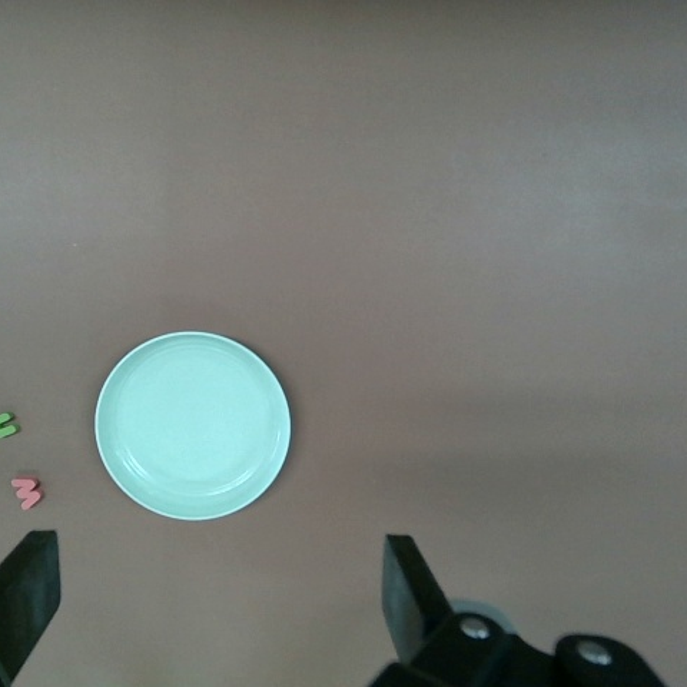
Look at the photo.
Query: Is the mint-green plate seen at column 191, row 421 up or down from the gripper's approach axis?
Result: down
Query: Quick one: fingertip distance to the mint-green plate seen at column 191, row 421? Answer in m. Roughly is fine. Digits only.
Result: 0.42
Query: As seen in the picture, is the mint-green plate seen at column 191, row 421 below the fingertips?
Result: no
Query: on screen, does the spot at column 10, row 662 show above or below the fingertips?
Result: below
